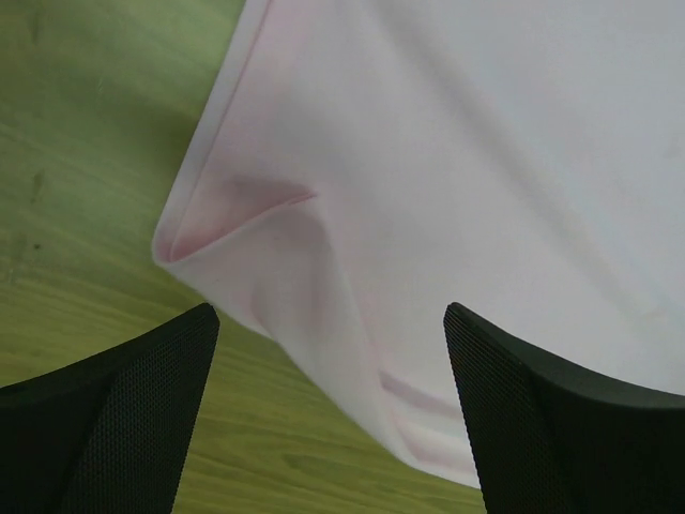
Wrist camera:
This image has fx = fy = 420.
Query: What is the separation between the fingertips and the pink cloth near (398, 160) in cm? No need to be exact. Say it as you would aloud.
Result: nine centimetres
